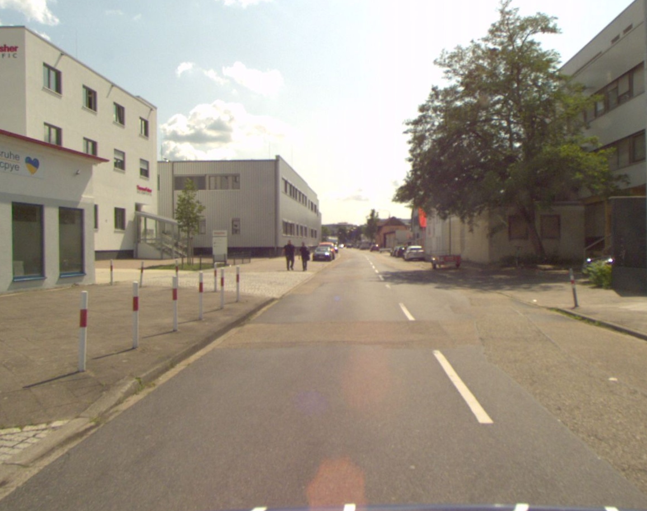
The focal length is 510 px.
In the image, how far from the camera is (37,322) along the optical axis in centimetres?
1058

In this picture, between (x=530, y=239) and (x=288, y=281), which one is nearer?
(x=288, y=281)

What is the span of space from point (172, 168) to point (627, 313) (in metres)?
51.8

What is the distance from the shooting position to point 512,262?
29.4 meters

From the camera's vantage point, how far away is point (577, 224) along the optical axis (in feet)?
102

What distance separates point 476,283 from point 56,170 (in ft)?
52.3

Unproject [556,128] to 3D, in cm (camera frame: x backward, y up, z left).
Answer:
(-2498, 641, -1184)

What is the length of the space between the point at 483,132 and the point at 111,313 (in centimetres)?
2332

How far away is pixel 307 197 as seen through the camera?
259ft

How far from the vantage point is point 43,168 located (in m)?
16.5

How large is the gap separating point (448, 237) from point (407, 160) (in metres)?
18.7

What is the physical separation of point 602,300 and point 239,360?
10.5 meters

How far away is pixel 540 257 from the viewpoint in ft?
96.6

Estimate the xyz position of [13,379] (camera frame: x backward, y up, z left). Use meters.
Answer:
(-6.27, -1.46, 3.63)

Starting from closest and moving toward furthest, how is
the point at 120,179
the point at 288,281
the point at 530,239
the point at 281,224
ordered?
the point at 288,281
the point at 530,239
the point at 120,179
the point at 281,224

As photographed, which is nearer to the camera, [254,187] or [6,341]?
[6,341]

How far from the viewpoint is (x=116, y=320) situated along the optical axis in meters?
10.9

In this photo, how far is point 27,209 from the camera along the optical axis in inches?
743

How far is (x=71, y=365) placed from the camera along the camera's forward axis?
693 cm

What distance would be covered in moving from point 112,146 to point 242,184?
17.9 meters

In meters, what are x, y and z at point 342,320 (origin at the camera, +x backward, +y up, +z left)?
(-11.19, -1.43, -0.47)

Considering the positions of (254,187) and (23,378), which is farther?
(254,187)

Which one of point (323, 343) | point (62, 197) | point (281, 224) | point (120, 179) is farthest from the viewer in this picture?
point (281, 224)
